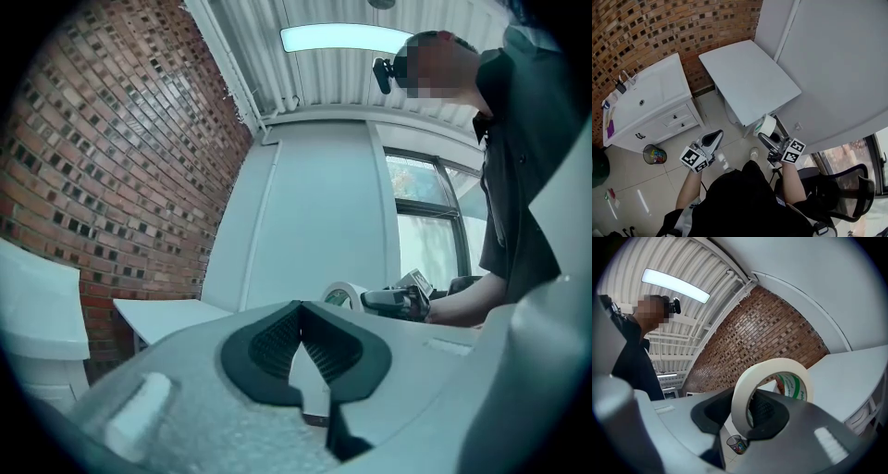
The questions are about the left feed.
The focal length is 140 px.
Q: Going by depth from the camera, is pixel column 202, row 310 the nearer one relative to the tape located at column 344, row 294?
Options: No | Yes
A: No
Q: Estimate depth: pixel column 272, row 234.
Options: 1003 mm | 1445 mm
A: 1003 mm
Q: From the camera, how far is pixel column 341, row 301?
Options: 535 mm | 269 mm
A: 269 mm
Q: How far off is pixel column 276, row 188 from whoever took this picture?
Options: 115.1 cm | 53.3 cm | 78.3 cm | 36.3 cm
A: 115.1 cm
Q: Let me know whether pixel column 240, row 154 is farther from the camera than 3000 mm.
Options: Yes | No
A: No
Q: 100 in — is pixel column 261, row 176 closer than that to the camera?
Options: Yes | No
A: Yes
